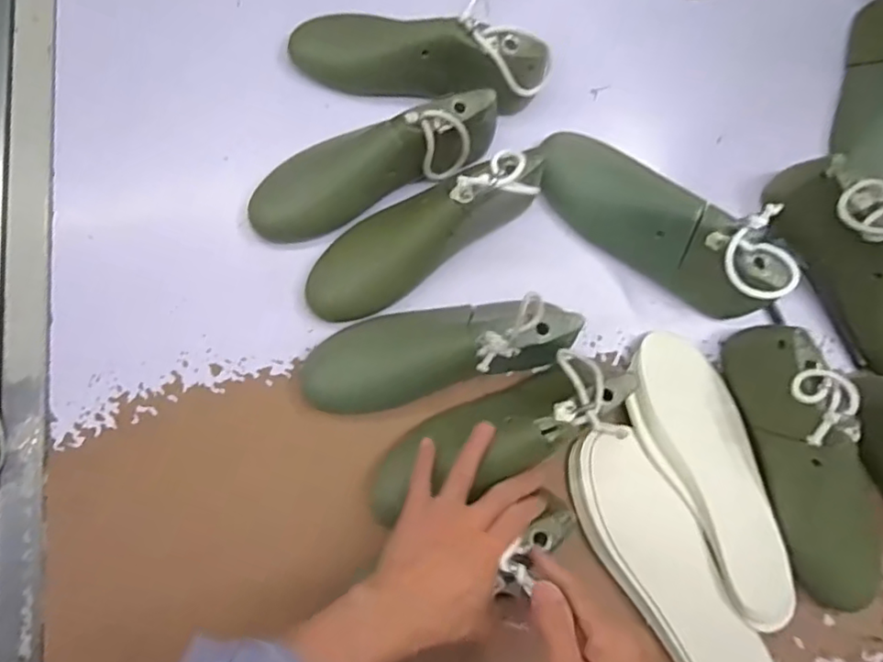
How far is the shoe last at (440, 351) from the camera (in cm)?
50.4
